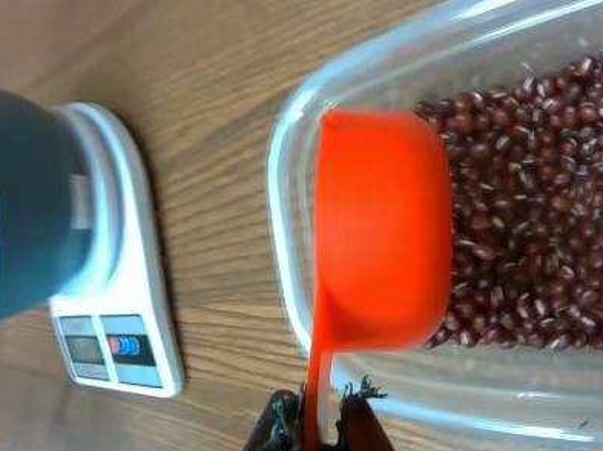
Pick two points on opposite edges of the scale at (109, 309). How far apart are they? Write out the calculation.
Actual size ≈ 21.6 cm
Edges: (74, 103), (124, 392)
Size in the image = sqrt((124 - 74)^2 + (392 - 103)^2) = 293 px
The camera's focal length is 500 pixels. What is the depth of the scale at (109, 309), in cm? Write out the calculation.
Depth = focal length * actual size / size in the image = 500 * 21.6 / 293 = 36.9 cm
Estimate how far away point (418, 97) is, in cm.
17.9
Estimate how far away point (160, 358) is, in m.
0.34
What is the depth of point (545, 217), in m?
0.17
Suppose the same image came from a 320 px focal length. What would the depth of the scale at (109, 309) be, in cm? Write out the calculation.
Depth = focal length * actual size / size in the image = 320 * 21.6 / 293 = 23.6 cm
